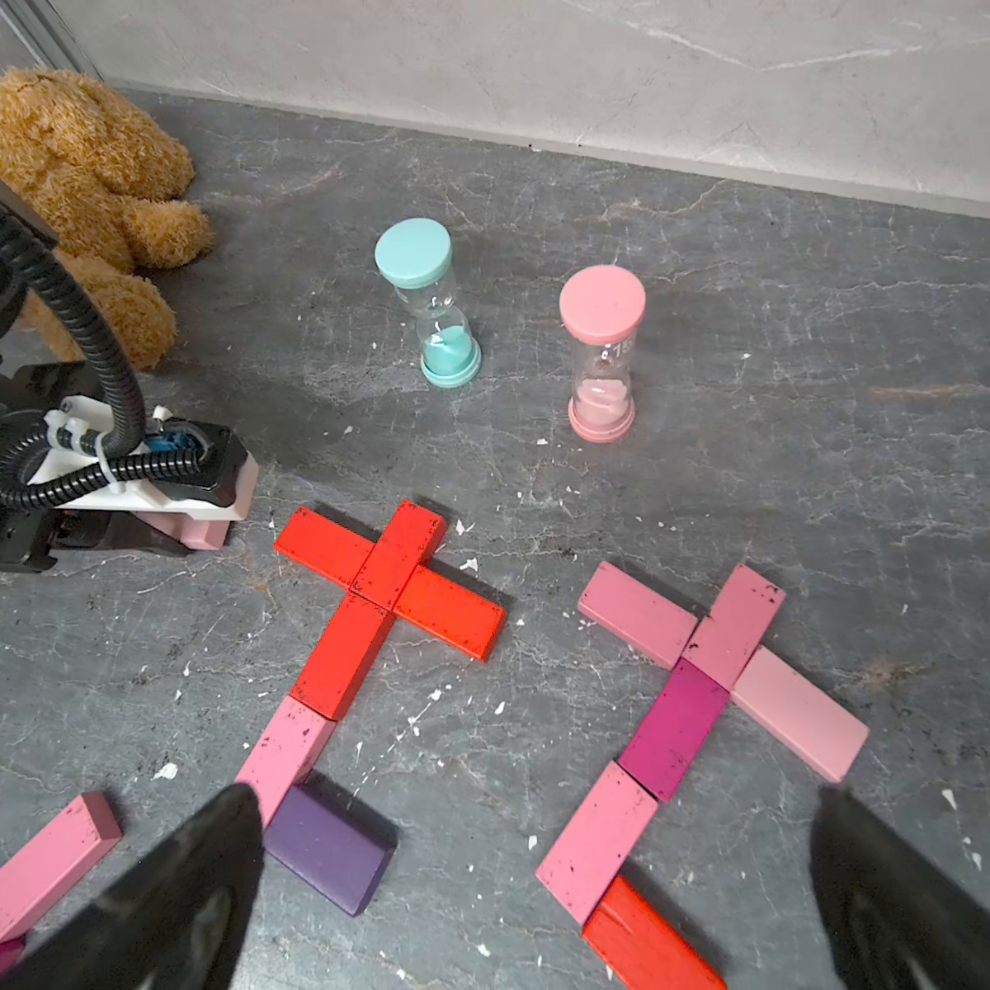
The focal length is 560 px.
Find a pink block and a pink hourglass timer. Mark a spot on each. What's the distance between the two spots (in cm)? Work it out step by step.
Pink block: pixel (58, 857), depth ≈ 28.3 cm
Pink hourglass timer: pixel (602, 294), depth ≈ 28.5 cm
Offset in the image plane ≈ 38.7 cm
Depth offset = 28.5 − 28.3 = 0.2 cm
Total distance = √(offset in the image plane² + depth offset²) = √(38.7² + 0.2²) = 38.7 cm
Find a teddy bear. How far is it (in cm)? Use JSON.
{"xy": [80, 153], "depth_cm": 45.0}
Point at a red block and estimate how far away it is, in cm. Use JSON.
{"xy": [333, 675], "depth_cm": 30.4}
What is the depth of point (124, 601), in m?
0.352
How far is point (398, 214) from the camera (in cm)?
47.3
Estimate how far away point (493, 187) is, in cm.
47.5
